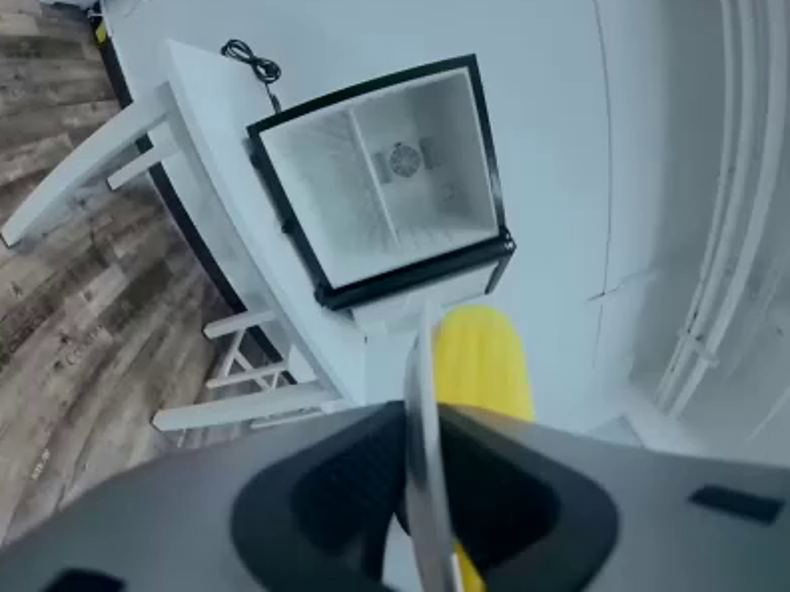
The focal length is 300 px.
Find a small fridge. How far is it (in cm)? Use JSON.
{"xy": [421, 220], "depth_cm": 85.6}
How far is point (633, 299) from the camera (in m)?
1.988
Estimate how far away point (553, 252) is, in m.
1.612
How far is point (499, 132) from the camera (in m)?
1.240
